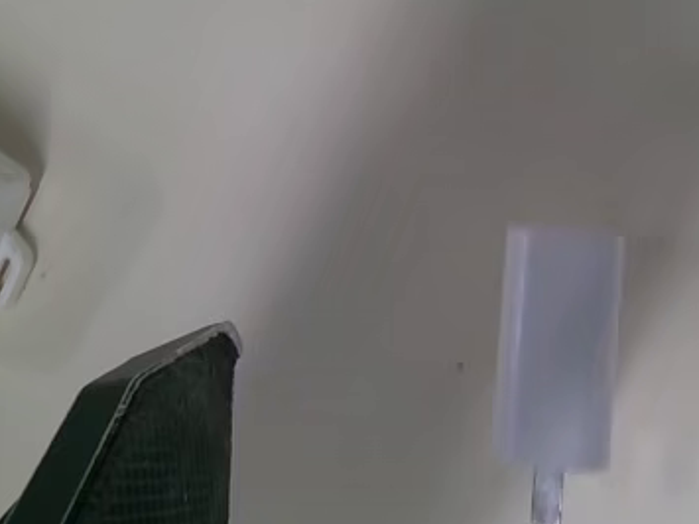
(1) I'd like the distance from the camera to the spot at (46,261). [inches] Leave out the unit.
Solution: 8.1
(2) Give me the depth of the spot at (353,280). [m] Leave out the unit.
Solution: 0.189
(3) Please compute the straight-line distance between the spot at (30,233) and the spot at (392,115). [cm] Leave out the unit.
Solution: 10.0
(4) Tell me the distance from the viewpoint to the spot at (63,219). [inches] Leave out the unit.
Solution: 8.0
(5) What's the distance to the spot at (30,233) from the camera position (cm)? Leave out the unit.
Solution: 21.1
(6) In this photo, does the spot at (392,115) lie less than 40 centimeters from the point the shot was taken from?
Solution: Yes
